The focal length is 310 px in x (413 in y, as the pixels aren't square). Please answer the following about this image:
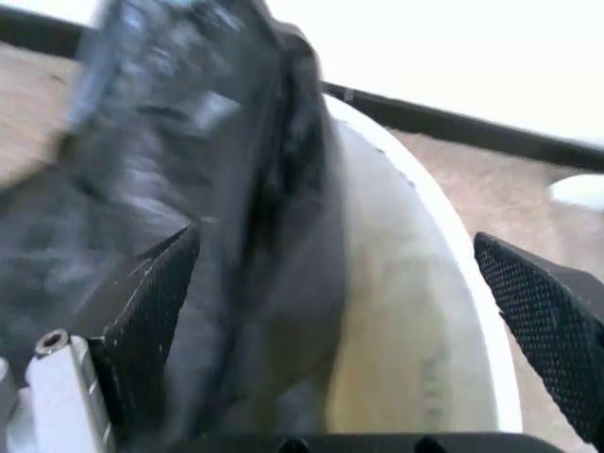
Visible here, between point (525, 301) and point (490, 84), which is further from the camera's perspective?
point (490, 84)

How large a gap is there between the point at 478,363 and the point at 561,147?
642mm

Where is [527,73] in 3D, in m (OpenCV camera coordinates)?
(0.367, -0.188, 0.487)

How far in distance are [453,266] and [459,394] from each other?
0.062m

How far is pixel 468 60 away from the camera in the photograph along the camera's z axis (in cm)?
47.2

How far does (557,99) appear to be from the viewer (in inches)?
20.78

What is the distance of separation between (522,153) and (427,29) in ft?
1.171

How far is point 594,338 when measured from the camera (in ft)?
0.236

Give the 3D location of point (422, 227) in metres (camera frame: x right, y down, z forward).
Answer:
(0.085, 0.000, 0.210)

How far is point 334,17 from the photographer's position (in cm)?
42.4

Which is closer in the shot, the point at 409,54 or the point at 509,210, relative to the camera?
the point at 409,54

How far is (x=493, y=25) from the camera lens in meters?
0.427

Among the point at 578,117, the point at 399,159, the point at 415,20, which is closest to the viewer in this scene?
the point at 399,159

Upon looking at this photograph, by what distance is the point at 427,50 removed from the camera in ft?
1.506

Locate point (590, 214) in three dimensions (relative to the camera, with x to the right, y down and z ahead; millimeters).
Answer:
(616, -22, 639)

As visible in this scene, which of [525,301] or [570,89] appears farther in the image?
[570,89]

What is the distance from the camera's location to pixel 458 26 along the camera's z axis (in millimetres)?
429

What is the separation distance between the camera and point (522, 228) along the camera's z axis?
581 mm

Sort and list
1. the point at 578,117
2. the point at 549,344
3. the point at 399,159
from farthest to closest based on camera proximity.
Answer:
the point at 578,117 > the point at 399,159 > the point at 549,344

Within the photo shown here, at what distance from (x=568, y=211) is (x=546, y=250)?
11.5 cm

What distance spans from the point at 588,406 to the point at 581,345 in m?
0.011

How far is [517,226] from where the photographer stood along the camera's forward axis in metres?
0.581

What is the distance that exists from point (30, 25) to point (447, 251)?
0.577m
